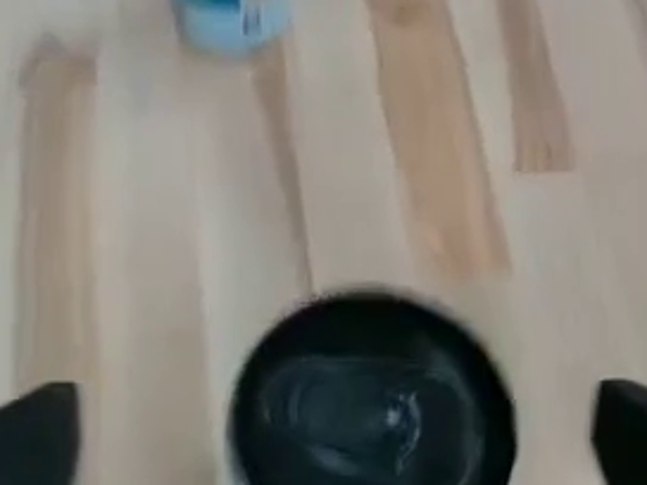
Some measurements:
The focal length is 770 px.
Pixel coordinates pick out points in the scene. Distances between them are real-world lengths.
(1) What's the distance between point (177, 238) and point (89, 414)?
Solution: 8.3 cm
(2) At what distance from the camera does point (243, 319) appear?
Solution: 31.6 cm
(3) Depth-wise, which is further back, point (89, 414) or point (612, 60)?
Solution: point (612, 60)
